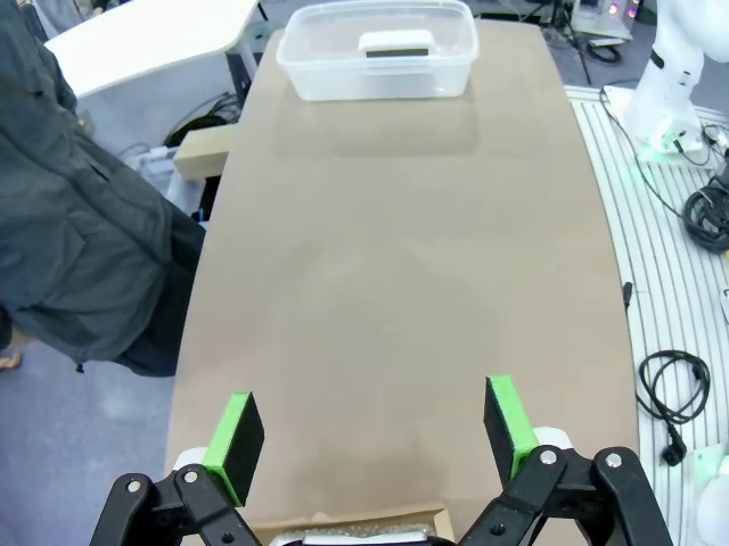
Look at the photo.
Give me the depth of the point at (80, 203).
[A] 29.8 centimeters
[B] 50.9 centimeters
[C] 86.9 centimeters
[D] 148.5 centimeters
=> B
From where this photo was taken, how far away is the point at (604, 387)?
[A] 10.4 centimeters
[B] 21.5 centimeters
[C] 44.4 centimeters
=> C
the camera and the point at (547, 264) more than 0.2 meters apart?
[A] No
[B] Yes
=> B
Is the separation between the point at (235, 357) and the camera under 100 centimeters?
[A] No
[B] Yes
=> B
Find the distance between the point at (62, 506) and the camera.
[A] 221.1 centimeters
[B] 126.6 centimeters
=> B
